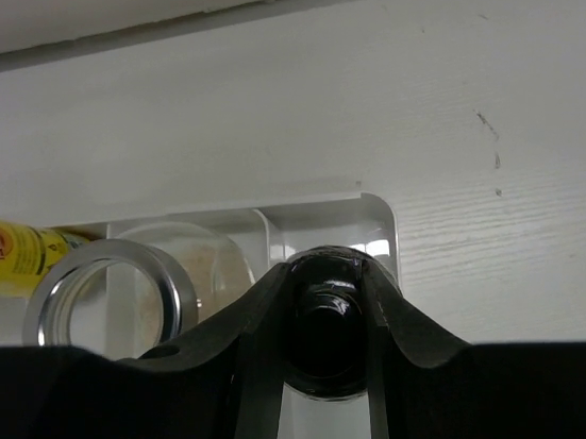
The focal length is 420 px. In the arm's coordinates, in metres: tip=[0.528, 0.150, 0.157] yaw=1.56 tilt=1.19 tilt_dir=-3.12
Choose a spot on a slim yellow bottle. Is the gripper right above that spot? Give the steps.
Slim yellow bottle: pixel (29, 250)
Where the gripper would land: (327, 271)
Error right in the image ≈ -0.161 m
Error up in the image ≈ 0.023 m
Image right, in the arm's axes = (cos(yaw), sin(yaw)) = (cos(1.56), sin(1.56)) = (0.011, 1.000)
Image up, in the arm's axes = (-sin(yaw), cos(yaw)) = (-1.000, 0.011)
Move = error right × image right + error up × image up = -0.161 × (0.011, 1.000) + 0.023 × (-1.000, 0.011) = (-0.025, -0.161) m
Target = tip + move = (0.528, 0.150) + (-0.025, -0.161) = (0.503, -0.011) m
Distance to move = √((-0.025)² + (-0.161)²) = 0.163 m
Lined up (within 0.02 m)? 0.163 ≥ 0.02, so no
